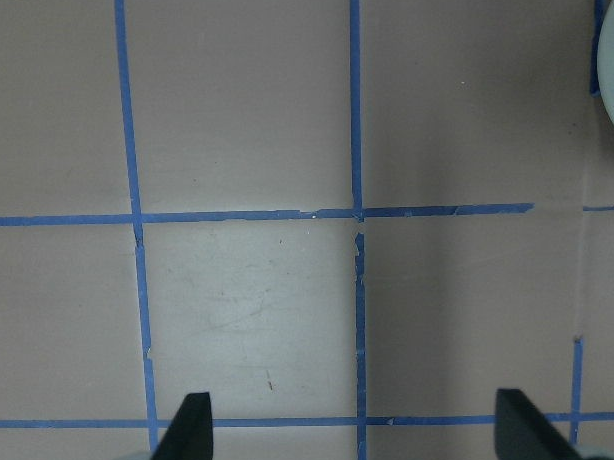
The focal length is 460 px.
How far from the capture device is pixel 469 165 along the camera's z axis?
48.2 cm

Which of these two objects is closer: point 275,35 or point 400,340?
point 275,35

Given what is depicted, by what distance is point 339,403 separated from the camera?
52.3cm

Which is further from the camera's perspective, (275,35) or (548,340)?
(548,340)

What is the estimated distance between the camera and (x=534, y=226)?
48.8 centimetres

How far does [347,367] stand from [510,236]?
227 mm

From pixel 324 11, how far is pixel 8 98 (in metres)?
0.341

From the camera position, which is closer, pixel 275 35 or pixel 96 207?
pixel 275 35

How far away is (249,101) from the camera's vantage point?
0.482 m

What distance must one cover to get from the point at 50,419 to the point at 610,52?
0.713m

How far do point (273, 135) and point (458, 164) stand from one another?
0.195m

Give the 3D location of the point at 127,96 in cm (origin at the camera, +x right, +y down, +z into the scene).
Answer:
(-18.6, -13.9, 48.6)

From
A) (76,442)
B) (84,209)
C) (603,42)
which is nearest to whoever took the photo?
(603,42)

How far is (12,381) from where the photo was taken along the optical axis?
1.752ft

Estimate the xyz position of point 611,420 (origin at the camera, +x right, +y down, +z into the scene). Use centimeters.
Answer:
(34.4, 21.5, 51.4)

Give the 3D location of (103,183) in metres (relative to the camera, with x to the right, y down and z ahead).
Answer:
(-0.217, -0.050, 0.499)

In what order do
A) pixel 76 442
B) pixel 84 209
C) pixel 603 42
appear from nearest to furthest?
1. pixel 603 42
2. pixel 84 209
3. pixel 76 442

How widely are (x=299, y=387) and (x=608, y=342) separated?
13.57 inches

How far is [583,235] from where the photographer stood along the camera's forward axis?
0.488 meters

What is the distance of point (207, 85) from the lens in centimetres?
48.1

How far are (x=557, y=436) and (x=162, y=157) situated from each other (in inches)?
17.88

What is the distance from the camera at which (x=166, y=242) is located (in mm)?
505

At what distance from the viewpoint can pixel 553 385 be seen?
0.511 meters
